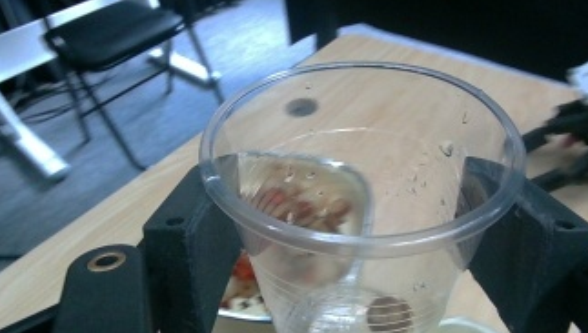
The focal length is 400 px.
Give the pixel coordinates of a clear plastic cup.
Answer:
(355,182)

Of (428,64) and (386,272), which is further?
(428,64)

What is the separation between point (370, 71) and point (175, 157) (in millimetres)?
467

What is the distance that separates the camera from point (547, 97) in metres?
0.552

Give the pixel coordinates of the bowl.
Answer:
[241, 284]

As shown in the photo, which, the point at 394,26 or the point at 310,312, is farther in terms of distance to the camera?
the point at 394,26

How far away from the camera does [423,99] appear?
111mm

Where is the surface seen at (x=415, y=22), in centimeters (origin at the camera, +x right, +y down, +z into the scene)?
(46.7, -54.9, 149.5)

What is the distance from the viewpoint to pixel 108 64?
1.235 meters

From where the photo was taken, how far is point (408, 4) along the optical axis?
4.855 feet

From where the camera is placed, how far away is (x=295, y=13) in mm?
1562

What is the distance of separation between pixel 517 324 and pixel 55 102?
7.051ft

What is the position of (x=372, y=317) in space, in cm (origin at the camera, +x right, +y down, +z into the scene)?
(1.6, 3.1, 8.0)

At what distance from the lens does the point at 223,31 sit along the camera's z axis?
226.2cm

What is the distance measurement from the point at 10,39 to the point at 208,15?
115.7 cm

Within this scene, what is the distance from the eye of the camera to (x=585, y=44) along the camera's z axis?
1120 millimetres

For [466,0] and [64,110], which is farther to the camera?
[64,110]

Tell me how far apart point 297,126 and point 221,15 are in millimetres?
2519

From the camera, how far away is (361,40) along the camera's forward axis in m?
0.729
